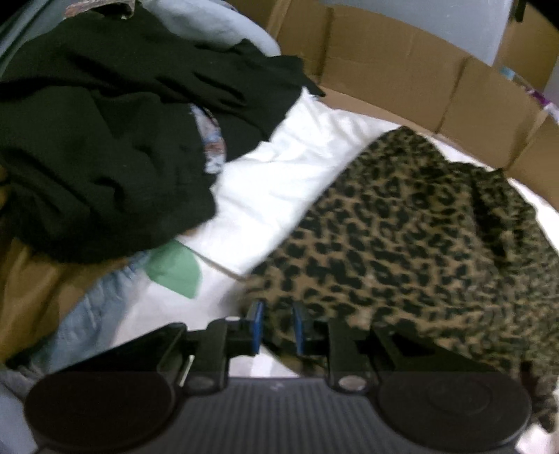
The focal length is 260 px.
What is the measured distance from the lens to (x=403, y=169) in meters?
0.318

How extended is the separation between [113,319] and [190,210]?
0.373ft

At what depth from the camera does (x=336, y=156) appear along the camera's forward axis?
1.071 feet

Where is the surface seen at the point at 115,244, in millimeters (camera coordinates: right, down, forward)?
(-110, -2, 152)

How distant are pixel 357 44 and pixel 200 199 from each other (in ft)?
1.567

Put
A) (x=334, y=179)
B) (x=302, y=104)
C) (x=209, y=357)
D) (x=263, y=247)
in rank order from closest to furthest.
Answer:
(x=209, y=357) < (x=263, y=247) < (x=334, y=179) < (x=302, y=104)

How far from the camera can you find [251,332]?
9.9cm

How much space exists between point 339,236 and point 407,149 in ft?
0.692

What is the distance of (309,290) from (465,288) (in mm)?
174

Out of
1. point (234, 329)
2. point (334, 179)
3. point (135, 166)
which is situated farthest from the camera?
point (334, 179)

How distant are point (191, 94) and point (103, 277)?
193 millimetres

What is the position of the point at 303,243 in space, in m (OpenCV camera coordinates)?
(0.022, -0.004, 0.243)

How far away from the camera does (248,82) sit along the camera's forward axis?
11.21 inches

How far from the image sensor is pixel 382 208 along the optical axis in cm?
27.9

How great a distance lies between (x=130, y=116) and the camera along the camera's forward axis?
0.161 metres

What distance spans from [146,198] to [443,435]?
0.183 m

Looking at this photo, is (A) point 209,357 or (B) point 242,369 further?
(B) point 242,369

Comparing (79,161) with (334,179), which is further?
(334,179)

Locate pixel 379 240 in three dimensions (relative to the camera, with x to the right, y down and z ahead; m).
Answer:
(0.107, -0.007, 0.264)

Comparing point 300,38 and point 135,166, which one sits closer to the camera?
point 135,166

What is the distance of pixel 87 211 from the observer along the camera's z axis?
11.4 cm

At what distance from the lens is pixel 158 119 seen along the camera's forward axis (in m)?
0.178

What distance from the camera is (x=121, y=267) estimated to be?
0.180 meters
